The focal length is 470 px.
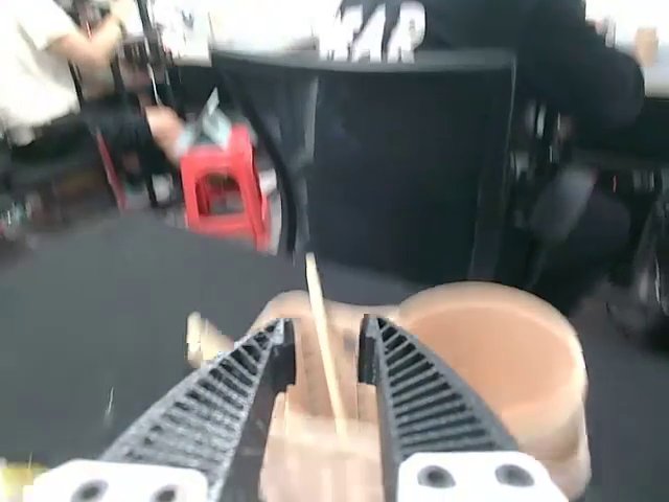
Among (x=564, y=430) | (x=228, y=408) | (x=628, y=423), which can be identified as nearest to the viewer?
(x=228, y=408)

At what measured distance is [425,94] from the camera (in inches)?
20.38

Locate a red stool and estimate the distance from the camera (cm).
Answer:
(225, 192), 185.2 cm

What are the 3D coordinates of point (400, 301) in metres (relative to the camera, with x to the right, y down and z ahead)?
(0.055, 0.050, 0.470)

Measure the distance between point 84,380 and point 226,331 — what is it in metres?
0.12

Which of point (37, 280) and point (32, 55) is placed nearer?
point (37, 280)

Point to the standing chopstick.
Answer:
[322,335]

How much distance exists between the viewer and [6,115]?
1.51m

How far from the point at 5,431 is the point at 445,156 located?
1.633 feet

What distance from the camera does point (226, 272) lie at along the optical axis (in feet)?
1.69

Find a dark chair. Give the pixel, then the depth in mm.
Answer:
(418, 178), 590 mm

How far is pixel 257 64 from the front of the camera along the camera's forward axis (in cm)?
57.0

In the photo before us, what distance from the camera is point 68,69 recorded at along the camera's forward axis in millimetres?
1629

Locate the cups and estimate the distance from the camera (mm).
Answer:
(491, 335), 231 mm

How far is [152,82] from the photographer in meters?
1.98

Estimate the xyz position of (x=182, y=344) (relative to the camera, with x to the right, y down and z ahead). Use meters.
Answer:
(-0.149, 0.085, 0.432)

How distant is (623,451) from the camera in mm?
325

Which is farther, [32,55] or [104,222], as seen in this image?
[32,55]

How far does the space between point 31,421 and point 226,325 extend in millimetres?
167

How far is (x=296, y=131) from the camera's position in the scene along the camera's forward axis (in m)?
0.62

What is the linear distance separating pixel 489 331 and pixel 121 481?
0.19 meters
